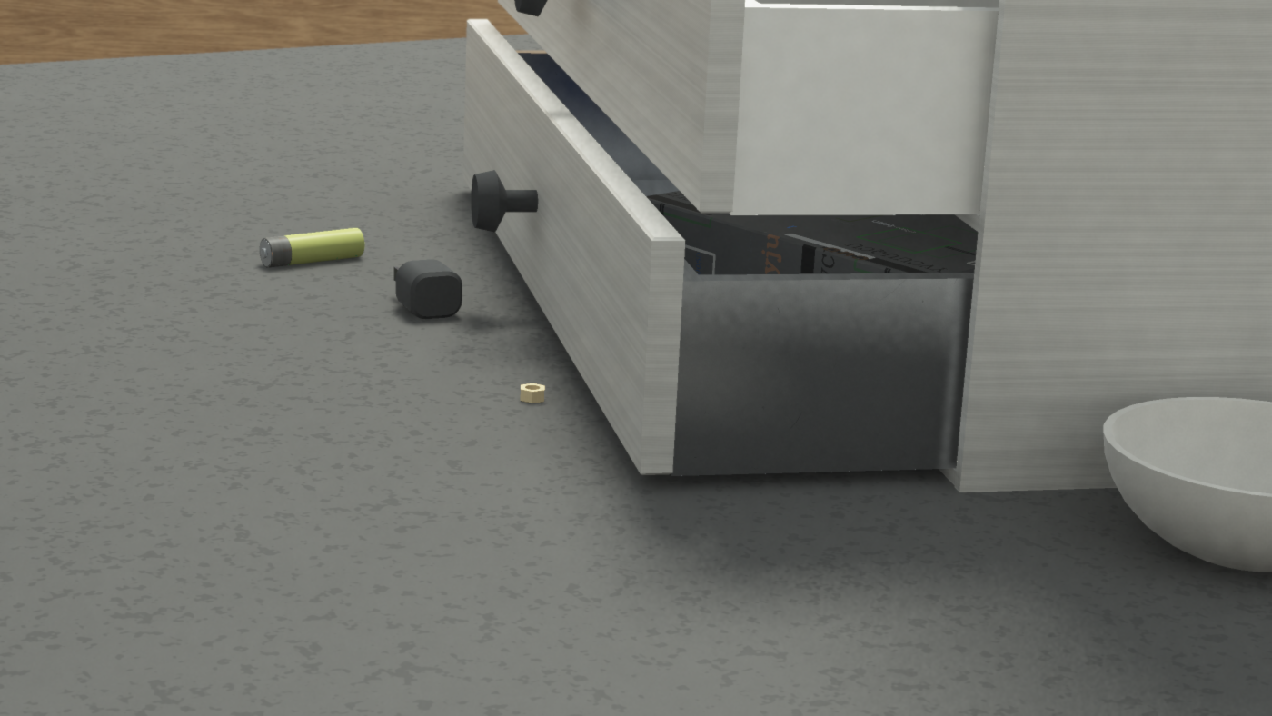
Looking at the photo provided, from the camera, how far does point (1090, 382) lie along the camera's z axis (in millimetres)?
858

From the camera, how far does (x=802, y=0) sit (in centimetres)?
128.6

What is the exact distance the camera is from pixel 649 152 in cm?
89.5

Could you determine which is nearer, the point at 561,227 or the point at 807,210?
the point at 807,210

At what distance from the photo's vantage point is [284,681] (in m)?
0.679

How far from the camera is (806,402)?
848mm

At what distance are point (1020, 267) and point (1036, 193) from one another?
0.090 feet

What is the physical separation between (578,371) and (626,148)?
1.091 feet

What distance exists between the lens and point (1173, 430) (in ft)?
2.804

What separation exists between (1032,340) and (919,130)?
89mm

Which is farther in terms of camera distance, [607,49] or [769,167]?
[607,49]

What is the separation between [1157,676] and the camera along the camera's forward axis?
2.335 ft

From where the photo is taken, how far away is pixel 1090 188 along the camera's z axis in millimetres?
835

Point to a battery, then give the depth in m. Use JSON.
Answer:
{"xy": [312, 247], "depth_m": 1.120}

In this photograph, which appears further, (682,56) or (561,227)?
(561,227)

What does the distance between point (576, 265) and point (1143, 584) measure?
0.285 meters

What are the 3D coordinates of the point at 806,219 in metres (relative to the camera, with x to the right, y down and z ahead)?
(0.069, -0.056, 0.940)

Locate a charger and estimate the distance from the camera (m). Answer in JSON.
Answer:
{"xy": [428, 289], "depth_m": 1.039}

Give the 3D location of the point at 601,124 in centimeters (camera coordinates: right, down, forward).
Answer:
(-1.9, -12.8, 128.3)
